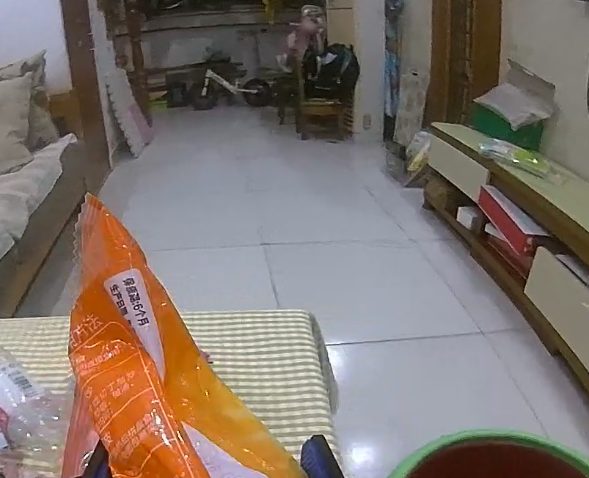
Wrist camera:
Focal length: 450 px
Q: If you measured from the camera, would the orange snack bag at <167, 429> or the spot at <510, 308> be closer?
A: The orange snack bag at <167, 429>
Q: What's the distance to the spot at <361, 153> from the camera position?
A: 2.85 m
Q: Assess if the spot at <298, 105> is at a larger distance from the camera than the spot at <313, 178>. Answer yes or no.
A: Yes
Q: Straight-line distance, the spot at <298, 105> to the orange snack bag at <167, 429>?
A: 3.19 m
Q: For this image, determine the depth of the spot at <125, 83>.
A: 2.89 m
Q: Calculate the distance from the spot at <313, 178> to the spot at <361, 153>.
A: 0.63 m
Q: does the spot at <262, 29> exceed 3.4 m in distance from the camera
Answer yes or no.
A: Yes
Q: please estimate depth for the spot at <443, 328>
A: 1.26 m
